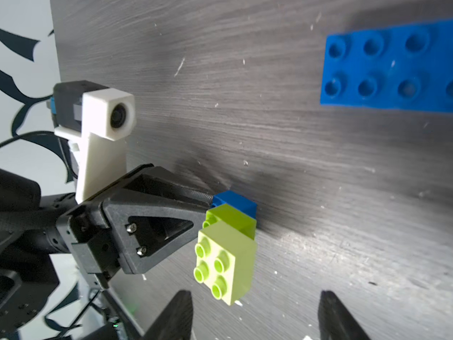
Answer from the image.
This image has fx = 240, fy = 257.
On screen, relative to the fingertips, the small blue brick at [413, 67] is higher.
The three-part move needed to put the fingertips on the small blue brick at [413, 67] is 61 mm right, 77 mm up and 44 mm forward.
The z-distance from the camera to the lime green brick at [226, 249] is 137 mm.
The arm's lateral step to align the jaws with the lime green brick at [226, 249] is 21 mm left.
